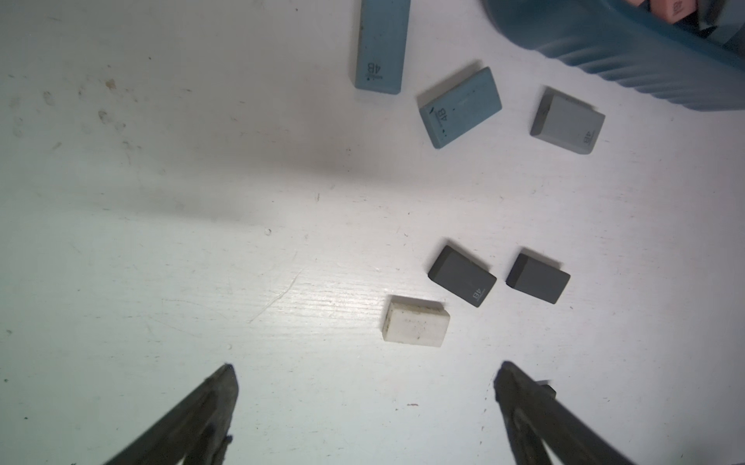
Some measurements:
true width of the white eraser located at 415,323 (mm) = 27
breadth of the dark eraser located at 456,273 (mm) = 24
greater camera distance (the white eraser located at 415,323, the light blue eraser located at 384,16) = white eraser
